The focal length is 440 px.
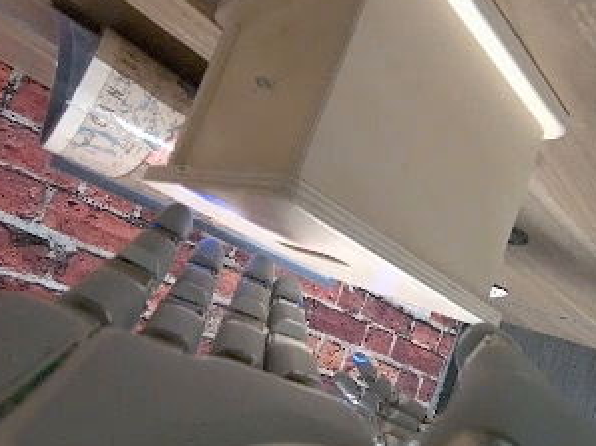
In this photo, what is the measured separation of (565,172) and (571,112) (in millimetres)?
67

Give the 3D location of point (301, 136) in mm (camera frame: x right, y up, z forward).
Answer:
(1, 26, 148)

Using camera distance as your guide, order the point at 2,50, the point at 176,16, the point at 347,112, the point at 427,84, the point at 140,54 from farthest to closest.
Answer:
the point at 2,50 > the point at 140,54 > the point at 176,16 > the point at 427,84 > the point at 347,112

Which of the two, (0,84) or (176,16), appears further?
(0,84)

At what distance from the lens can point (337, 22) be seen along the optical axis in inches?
6.47

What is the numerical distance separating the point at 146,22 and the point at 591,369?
89.12 inches

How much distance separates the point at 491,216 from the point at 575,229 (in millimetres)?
213

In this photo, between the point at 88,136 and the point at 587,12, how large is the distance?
12.50 inches

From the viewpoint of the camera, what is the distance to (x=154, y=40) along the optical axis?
36.1 centimetres

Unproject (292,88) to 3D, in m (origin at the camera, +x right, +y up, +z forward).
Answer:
(-0.002, 0.046, 0.167)

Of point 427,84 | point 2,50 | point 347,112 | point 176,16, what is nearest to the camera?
point 347,112

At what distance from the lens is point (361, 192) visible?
15.7cm

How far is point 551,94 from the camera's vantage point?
0.214 metres

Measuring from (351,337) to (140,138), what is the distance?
0.870 m

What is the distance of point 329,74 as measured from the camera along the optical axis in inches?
6.02

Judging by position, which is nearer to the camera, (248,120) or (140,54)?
(248,120)

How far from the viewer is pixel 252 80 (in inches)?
7.67

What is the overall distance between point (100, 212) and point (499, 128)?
69.7cm

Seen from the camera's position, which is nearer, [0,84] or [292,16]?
[292,16]

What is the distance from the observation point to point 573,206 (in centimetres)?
32.2

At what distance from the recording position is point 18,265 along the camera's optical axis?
2.289ft

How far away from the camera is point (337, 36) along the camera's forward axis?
160mm

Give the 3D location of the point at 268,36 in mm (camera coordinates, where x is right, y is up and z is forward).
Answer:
(-13, 77, 205)
